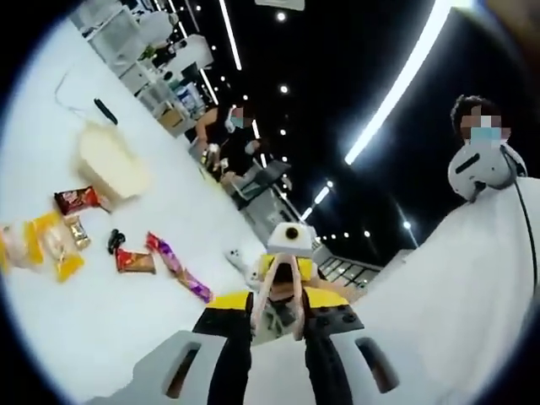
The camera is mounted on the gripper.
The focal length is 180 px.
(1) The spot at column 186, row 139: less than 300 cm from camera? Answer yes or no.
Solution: yes
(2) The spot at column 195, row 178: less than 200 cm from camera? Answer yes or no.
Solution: yes
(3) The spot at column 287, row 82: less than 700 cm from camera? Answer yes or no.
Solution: yes
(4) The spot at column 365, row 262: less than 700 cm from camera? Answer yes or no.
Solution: yes
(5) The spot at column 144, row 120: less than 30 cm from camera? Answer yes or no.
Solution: no
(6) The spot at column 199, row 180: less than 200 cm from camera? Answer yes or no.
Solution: yes
